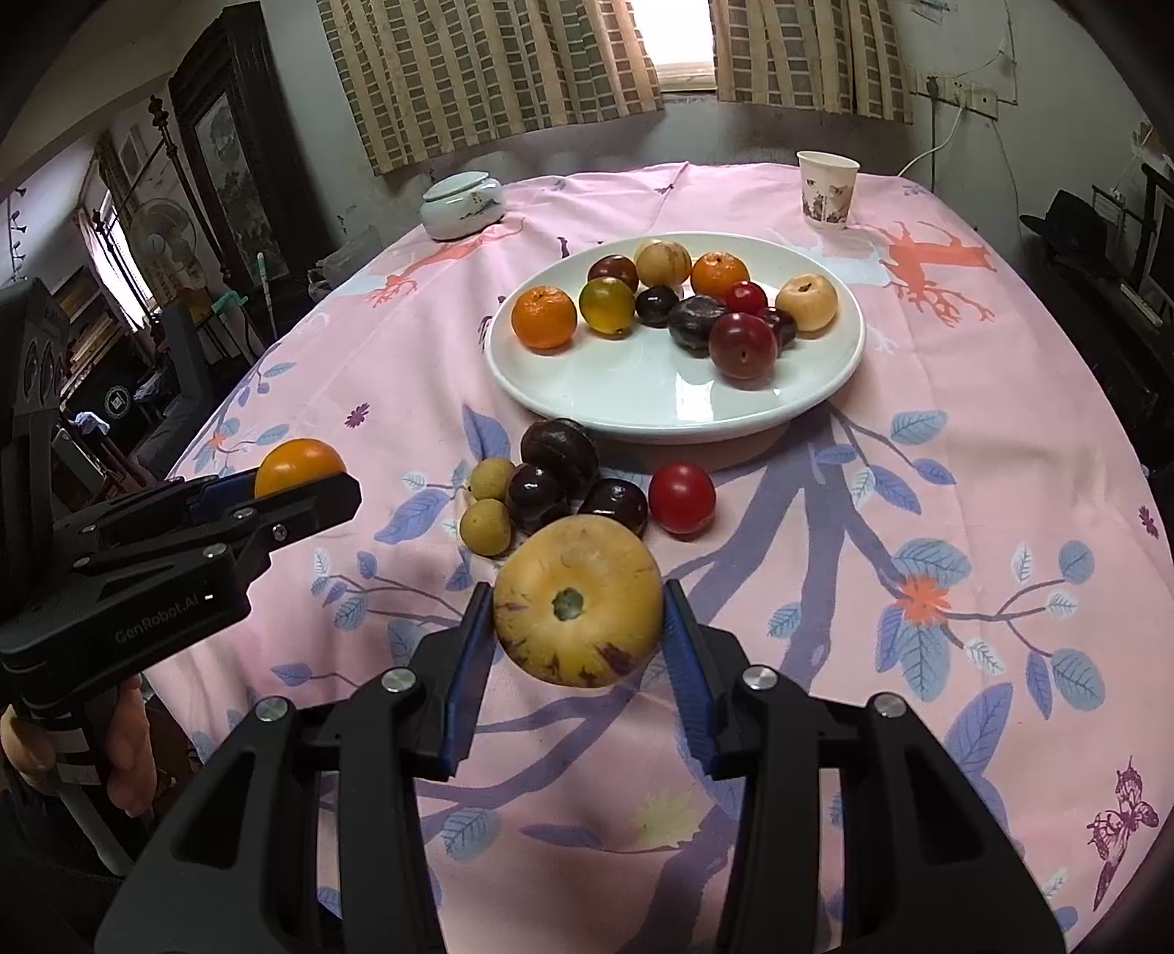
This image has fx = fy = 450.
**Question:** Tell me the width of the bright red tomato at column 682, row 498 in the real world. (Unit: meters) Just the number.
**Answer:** 0.030

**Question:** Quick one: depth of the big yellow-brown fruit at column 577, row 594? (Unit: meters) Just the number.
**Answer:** 0.106

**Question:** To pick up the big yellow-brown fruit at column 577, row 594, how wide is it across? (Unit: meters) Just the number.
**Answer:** 0.042

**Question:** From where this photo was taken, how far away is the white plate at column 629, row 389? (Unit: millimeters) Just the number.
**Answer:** 270

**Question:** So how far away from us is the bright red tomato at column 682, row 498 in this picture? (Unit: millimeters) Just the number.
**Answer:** 191

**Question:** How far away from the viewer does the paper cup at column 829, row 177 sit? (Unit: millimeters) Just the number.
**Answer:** 341

